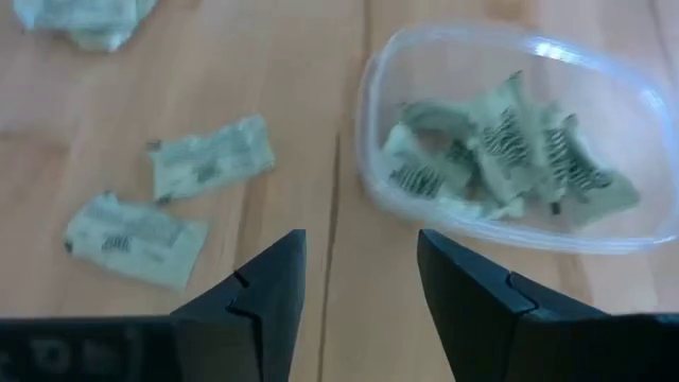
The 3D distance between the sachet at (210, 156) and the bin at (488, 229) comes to 12.9cm.
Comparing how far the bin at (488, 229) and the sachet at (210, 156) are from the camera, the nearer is the bin.
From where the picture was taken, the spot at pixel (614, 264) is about 18.2cm away.
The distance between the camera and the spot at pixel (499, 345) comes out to 6.7cm.
